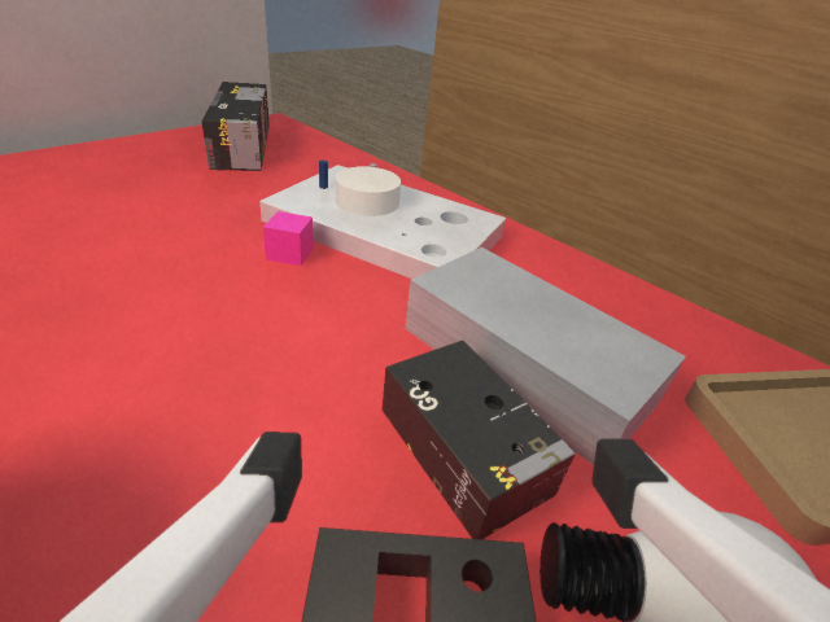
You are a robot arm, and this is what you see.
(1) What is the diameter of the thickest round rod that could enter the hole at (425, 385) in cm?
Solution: 0.6 cm
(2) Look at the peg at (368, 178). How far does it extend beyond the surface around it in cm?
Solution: 1.9 cm
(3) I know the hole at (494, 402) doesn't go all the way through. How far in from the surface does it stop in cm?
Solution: 0.5 cm
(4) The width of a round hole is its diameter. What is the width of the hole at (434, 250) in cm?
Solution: 1.8 cm
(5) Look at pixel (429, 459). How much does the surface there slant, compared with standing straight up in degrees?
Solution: 0°
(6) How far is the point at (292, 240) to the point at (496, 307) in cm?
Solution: 14.7 cm
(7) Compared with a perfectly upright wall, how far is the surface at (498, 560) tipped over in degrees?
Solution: 90°
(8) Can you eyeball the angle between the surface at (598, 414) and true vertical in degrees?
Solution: 0°
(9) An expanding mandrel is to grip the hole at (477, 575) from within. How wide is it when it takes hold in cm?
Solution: 1.1 cm
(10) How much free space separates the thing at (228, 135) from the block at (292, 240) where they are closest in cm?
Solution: 13.4 cm
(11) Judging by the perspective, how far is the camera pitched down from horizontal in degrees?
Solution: 37°
